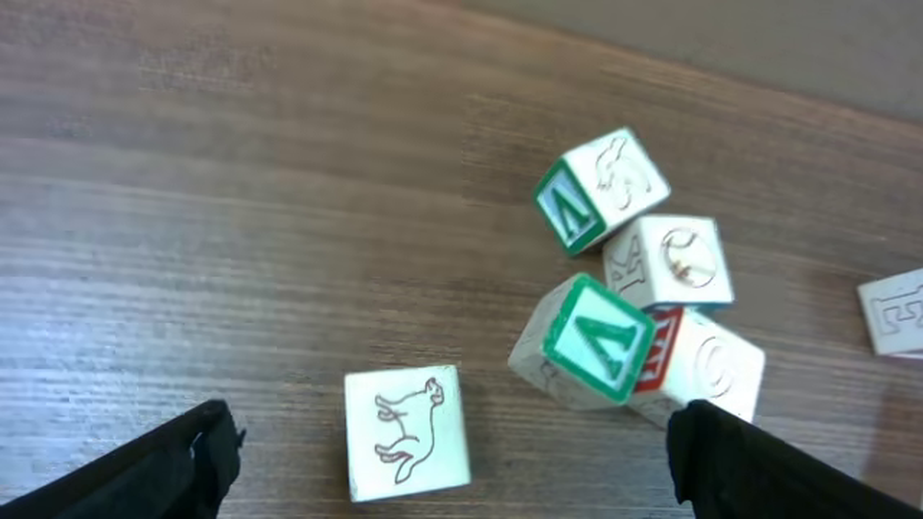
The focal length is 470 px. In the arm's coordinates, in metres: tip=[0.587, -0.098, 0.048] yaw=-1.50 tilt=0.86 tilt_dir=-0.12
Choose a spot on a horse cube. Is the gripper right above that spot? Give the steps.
Horse cube: at (405, 418)
Where the gripper would land: (435, 430)
Gap right in the picture ≈ -0.008 m
Gap up in the picture ≈ 0.004 m
Picture right, in the arm's axes = (cos(yaw), sin(yaw)) = (cos(-1.50), sin(-1.50)) = (0.071, -0.997)
Picture up, in the arm's axes = (-sin(yaw), cos(yaw)) = (0.997, 0.071)
Move = gap right × picture right + gap up × picture up = -0.008 × (0.071, -0.997) + 0.004 × (0.997, 0.071) = (0.003, 0.008) m
Goal = tip + move = (0.587, -0.098) + (0.003, 0.008) = (0.590, -0.090) m
Distance to move = √(0.003² + 0.008²) = 0.009 m
Lined up (within 0.02 m)? 0.009 < 0.02, so yes
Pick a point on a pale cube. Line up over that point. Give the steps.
Pale cube: at (665, 261)
Where the gripper would land: (435, 430)
Gap right in the picture ≈ 0.075 m
Gap up in the picture ≈ 0.054 m
Picture right, in the arm's axes = (cos(yaw), sin(yaw)) = (cos(-1.50), sin(-1.50)) = (0.071, -0.997)
Picture up, in the arm's axes = (-sin(yaw), cos(yaw)) = (0.997, 0.071)
Move = gap right × picture right + gap up × picture up = 0.075 × (0.071, -0.997) + 0.054 × (0.997, 0.071) = (0.059, -0.071) m
Goal = tip + move = (0.587, -0.098) + (0.059, -0.071) = (0.646, -0.169) m
Distance to move = √(0.059² + (-0.071)²) = 0.092 m
Lined up to begin with (within 0.02 m)? 0.092 ≥ 0.02, so no
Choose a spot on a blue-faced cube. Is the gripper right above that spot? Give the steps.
Blue-faced cube: at (603, 185)
Where the gripper would land: (435, 430)
Gap right in the picture ≈ 0.056 m
Gap up in the picture ≈ 0.079 m
Picture right, in the arm's axes = (cos(yaw), sin(yaw)) = (cos(-1.50), sin(-1.50)) = (0.071, -0.997)
Picture up, in the arm's axes = (-sin(yaw), cos(yaw)) = (0.997, 0.071)
Move = gap right × picture right + gap up × picture up = 0.056 × (0.071, -0.997) + 0.079 × (0.997, 0.071) = (0.083, -0.050) m
Goal = tip + move = (0.587, -0.098) + (0.083, -0.050) = (0.670, -0.148) m
Distance to move = √(0.083² + (-0.050)²) = 0.097 m
Lined up (within 0.02 m)? 0.097 ≥ 0.02, so no
